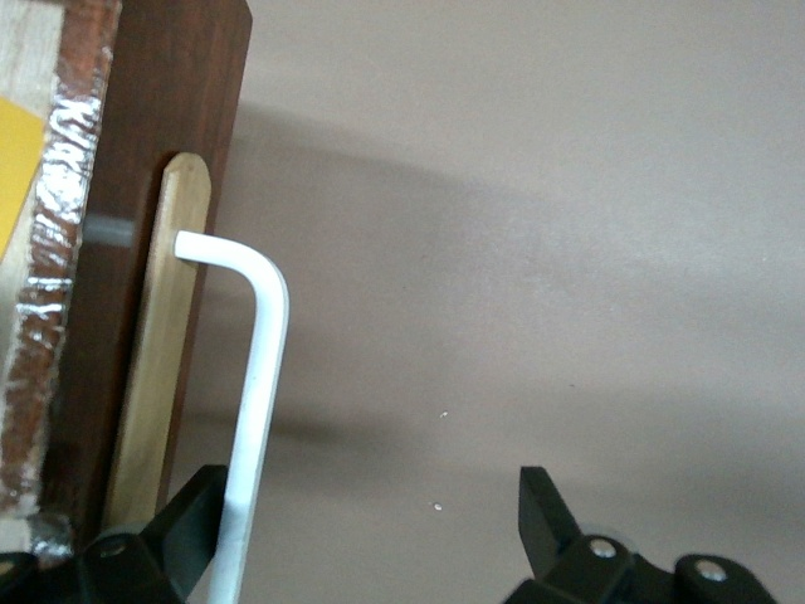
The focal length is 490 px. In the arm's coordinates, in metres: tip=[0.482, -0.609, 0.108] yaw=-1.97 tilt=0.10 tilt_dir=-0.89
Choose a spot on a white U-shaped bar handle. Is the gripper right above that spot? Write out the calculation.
White U-shaped bar handle: at (199, 248)
Where the gripper would land: (380, 414)
Gap right in the picture ≈ -0.046 m
Gap up in the picture ≈ 0.078 m
Picture right, in the arm's axes = (cos(yaw), sin(yaw)) = (cos(-1.97), sin(-1.97)) = (-0.389, -0.921)
Picture up, in the arm's axes = (-sin(yaw), cos(yaw)) = (0.921, -0.389)
Move = gap right × picture right + gap up × picture up = -0.046 × (-0.389, -0.921) + 0.078 × (0.921, -0.389) = (0.090, 0.012) m
New position = tip + move = (0.482, -0.609) + (0.090, 0.012) = (0.572, -0.597) m
Distance to move = √(0.090² + 0.012²) = 0.091 m
Lined up (within 0.02 m)? 0.091 ≥ 0.02, so no
